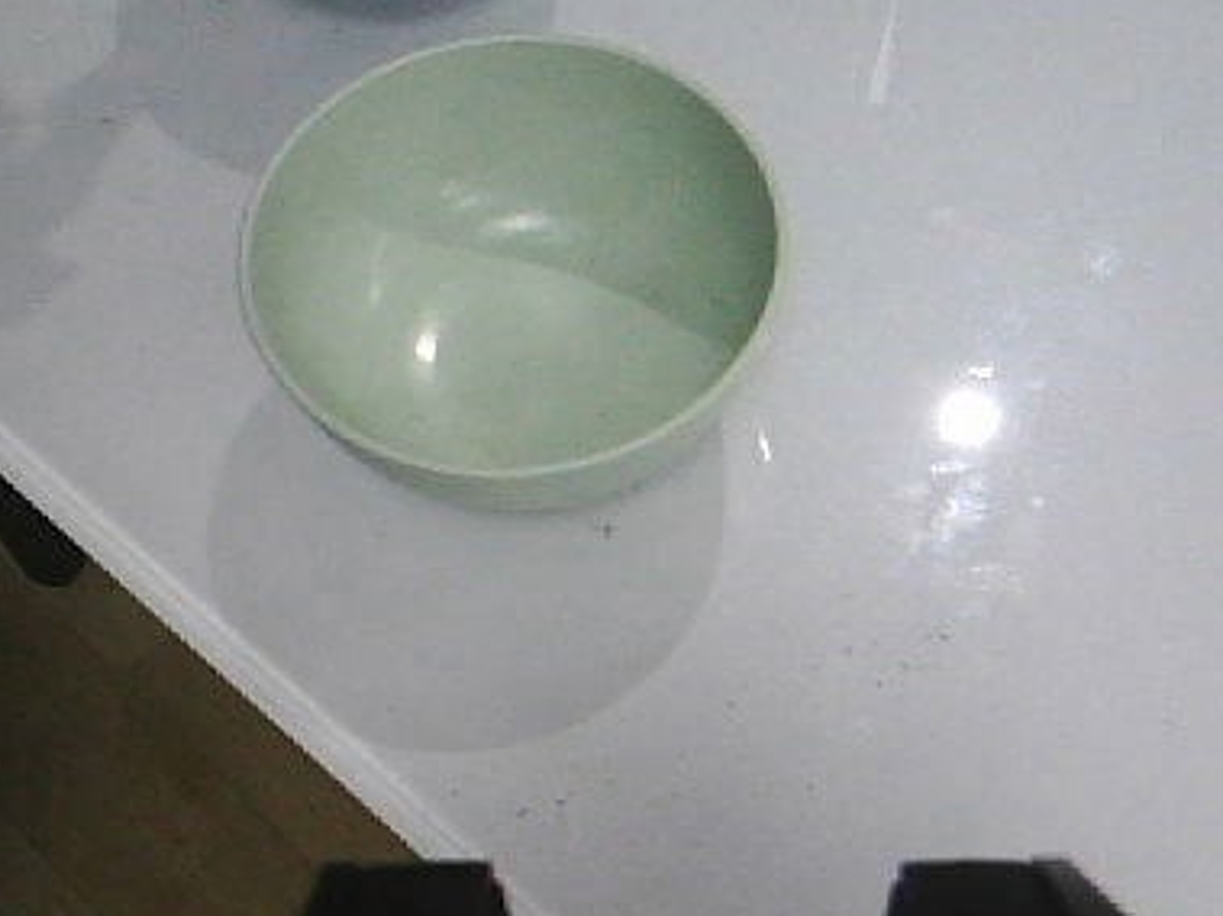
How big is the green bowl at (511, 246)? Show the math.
True span ≈ 12.6 cm
Edge pixels: (297, 133), (723, 389)
Span in the image = √((723 − 297)² + (389 − 133)²) = 497 px
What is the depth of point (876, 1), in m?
0.51
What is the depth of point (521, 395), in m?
0.43
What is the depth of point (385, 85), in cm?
41.1
